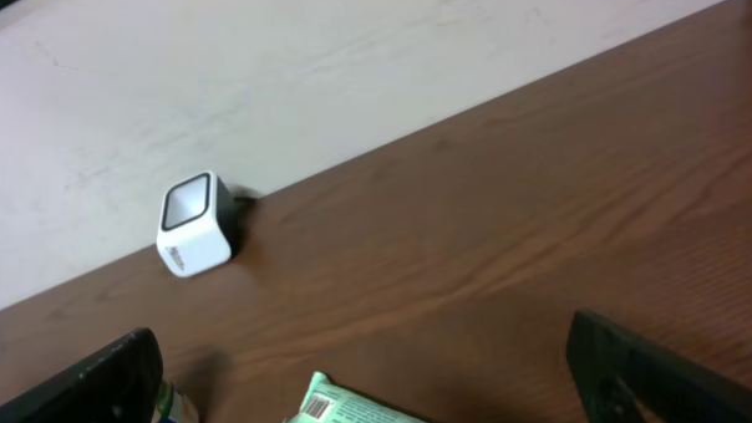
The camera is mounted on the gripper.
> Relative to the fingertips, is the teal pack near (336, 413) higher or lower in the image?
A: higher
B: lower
B
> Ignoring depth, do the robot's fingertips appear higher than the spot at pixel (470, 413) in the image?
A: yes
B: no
A
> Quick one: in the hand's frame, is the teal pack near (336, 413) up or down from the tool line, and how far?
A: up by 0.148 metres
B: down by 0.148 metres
B
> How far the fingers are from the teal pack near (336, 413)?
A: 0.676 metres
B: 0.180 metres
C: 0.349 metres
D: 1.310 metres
B
